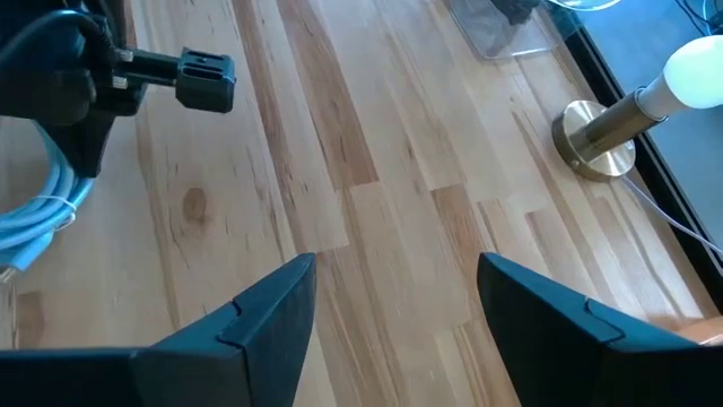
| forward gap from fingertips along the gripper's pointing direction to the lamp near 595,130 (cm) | 30.0 |
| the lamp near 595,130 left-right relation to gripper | right |
